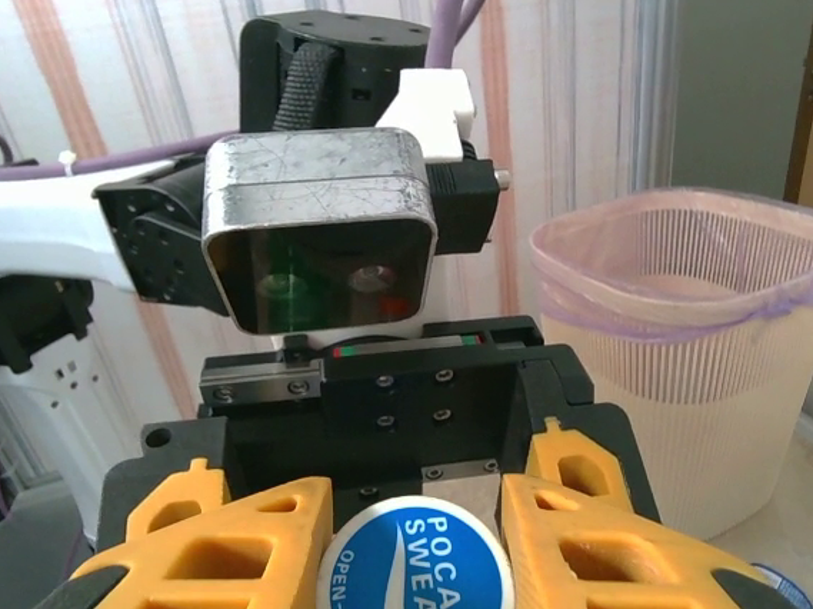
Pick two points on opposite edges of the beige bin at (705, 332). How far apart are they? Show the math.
Real span ≈ 26.5 cm
Edges: (538, 294), (806, 390)
Span in the image = sqrt((806 - 538)^2 + (390 - 294)^2) = 285 px
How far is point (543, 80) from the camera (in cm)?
78.8
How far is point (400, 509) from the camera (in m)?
0.090
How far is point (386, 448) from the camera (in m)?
0.161
